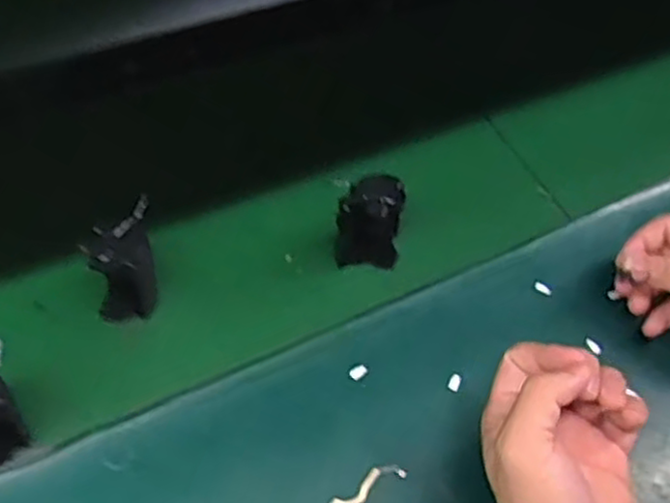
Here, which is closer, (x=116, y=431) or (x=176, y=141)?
(x=116, y=431)

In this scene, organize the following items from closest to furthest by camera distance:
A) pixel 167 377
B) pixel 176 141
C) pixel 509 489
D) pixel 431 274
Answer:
pixel 509 489, pixel 167 377, pixel 431 274, pixel 176 141

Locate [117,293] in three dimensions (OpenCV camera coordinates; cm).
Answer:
(-15.2, 2.9, 52.2)

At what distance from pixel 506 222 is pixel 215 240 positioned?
0.731ft

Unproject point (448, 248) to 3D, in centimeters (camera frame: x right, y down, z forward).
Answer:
(8.6, -0.3, 54.8)

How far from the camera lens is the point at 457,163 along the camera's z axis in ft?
1.939

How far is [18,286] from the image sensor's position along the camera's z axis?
528 mm

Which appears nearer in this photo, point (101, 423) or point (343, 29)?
point (101, 423)

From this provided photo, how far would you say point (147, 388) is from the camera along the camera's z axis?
1.574 ft

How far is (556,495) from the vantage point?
347 millimetres

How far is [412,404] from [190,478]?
5.73 inches

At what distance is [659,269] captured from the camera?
492 millimetres

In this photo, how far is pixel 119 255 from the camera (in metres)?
0.479

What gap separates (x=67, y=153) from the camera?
2.268 feet

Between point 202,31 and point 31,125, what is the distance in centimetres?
17.6

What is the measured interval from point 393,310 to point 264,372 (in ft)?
0.332

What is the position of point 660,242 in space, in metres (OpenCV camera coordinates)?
(0.231, -0.006, 0.507)

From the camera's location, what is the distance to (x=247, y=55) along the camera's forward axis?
707 mm

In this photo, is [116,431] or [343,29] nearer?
[116,431]

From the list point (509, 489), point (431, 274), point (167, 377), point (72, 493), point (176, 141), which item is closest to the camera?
point (509, 489)

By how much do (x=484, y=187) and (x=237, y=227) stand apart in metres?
0.200

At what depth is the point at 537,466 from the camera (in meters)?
0.350
